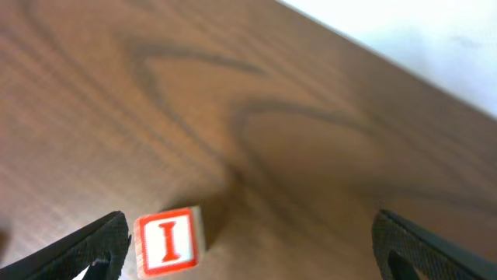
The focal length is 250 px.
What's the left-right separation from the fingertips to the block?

4.0 centimetres to the left.

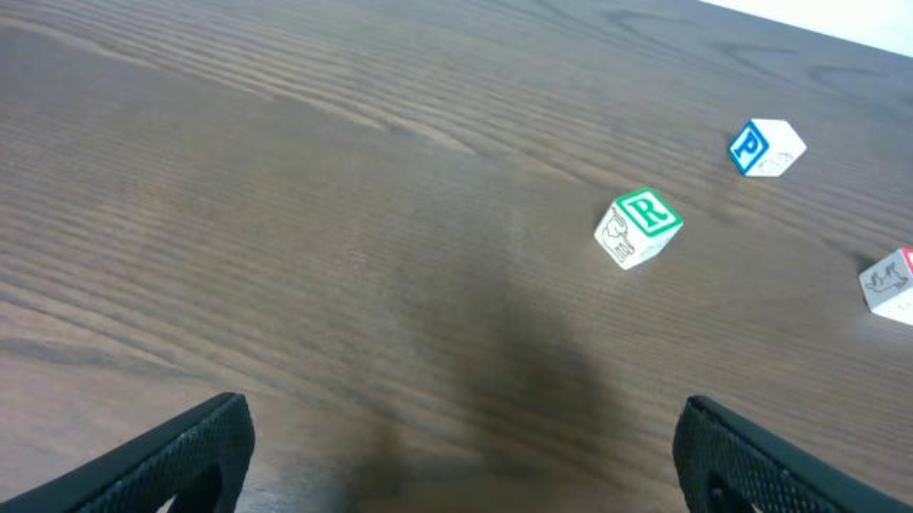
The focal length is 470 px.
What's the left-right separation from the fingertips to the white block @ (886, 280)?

25.2 centimetres to the right.

